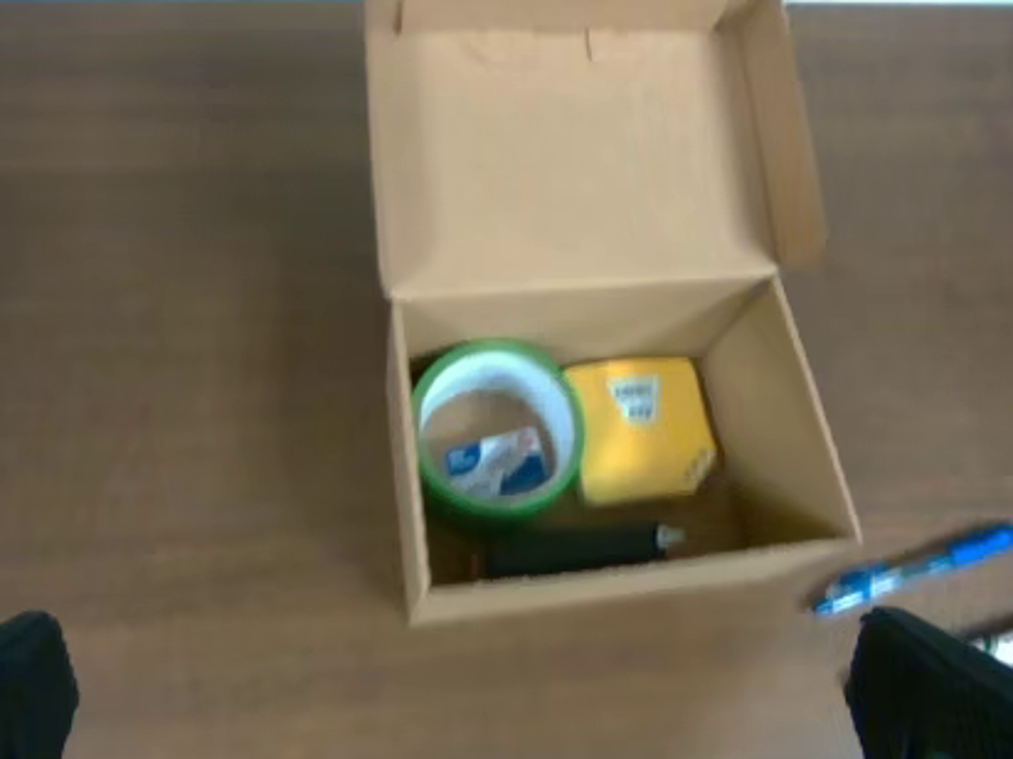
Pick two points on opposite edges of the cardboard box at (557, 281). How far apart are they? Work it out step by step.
Actual size: about 20.2 cm
Edge pixels: (389, 298), (816, 256)
Apparent size = sqrt((816 - 389)^2 + (298 - 256)^2) = 429 px
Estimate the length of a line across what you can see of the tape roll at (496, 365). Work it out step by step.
Actual size: about 9.5 cm
Edge pixels: (490, 340), (509, 526)
Apparent size = sqrt((509 - 490)^2 + (526 - 340)^2) = 187 px
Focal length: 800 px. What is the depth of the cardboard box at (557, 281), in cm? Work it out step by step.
Depth = focal length * actual size / apparent size = 800 * 20.2 / 429 = 37.7 cm
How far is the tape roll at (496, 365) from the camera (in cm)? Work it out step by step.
Depth = focal length * actual size / apparent size = 800 * 9.5 / 187 = 40.6 cm
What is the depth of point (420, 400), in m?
0.400
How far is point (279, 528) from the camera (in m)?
0.417
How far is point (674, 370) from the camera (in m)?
0.460
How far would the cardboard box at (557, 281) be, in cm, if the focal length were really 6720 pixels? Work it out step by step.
Depth = focal length * actual size / apparent size = 6720 * 20.2 / 429 = 316.4 cm
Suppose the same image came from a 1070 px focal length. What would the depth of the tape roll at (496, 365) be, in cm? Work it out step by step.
Depth = focal length * actual size / apparent size = 1070 * 9.5 / 187 = 54.4 cm
